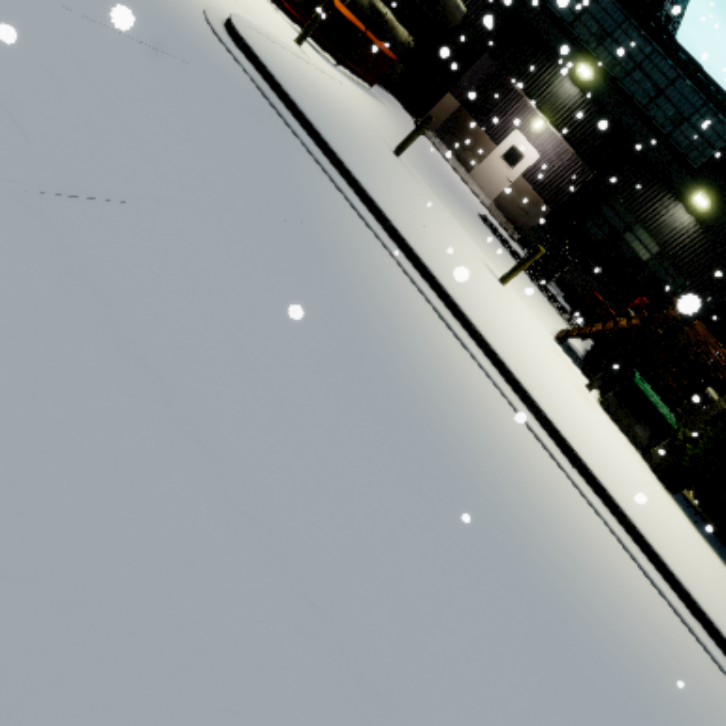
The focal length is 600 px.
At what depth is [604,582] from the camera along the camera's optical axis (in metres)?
7.67

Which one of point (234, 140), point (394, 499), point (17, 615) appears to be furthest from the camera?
point (234, 140)

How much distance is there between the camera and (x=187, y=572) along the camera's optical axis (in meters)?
3.19

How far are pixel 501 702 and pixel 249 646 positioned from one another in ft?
7.62

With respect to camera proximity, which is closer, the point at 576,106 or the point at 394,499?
the point at 394,499

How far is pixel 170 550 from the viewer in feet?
10.5

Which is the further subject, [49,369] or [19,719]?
[49,369]

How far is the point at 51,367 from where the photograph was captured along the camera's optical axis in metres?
3.40

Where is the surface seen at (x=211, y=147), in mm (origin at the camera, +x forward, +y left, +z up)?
(7184, 1814, 2561)

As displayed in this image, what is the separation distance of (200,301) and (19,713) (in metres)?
3.24

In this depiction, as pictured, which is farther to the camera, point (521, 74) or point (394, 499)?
point (521, 74)

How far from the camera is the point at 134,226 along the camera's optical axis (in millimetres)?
4904

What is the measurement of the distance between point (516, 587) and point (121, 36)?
7718 mm

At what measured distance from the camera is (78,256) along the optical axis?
416 centimetres

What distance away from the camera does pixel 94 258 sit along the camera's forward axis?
14.1 feet

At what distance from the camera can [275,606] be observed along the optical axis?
349 centimetres

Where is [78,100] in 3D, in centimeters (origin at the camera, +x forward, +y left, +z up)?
(556, 264, 242)

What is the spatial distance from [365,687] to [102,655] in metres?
1.68

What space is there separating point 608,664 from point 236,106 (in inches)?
339

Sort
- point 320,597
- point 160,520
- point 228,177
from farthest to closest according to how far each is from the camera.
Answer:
point 228,177, point 320,597, point 160,520

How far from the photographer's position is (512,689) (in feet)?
15.4

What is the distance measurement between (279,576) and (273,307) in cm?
285

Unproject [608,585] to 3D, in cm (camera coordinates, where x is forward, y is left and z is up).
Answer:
(768, -311, -284)
